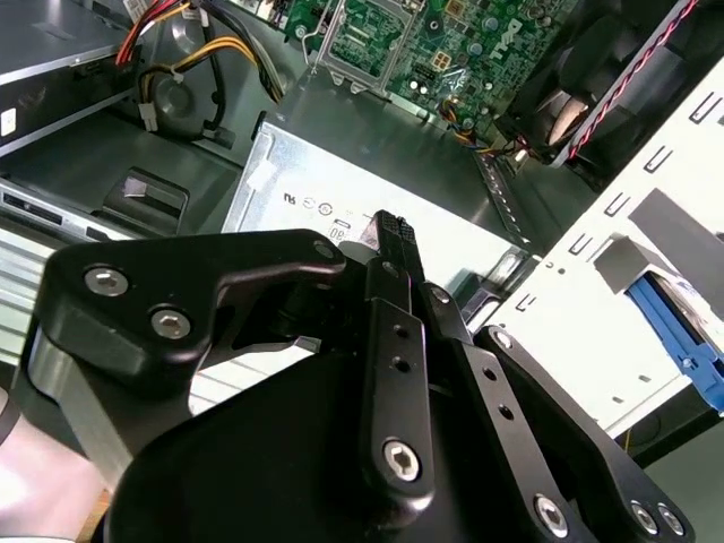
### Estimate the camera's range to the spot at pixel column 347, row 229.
21.6 centimeters

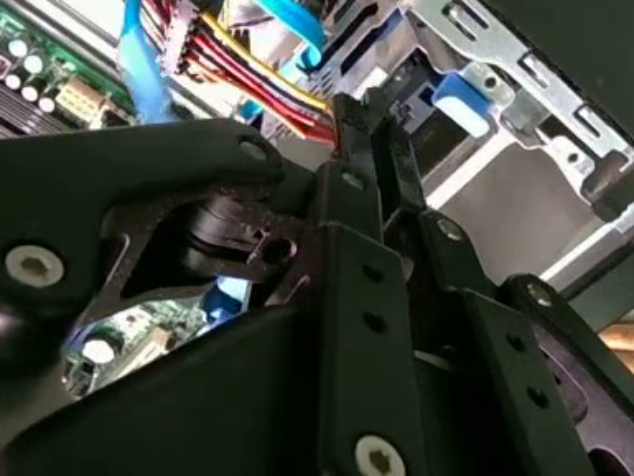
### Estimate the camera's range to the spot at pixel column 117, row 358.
42.7 centimeters

